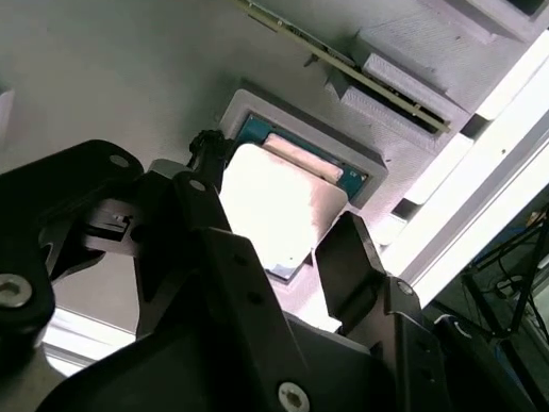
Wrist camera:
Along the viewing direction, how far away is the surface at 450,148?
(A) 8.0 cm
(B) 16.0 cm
(B)

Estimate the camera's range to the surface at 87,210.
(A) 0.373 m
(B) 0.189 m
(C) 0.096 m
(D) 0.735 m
(C)

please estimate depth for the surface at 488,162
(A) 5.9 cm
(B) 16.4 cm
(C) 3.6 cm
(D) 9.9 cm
(B)

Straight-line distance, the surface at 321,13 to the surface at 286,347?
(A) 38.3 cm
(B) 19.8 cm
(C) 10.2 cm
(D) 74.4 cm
(C)

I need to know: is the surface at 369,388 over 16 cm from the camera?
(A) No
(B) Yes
(A)

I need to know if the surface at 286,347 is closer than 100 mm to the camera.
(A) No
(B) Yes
(B)

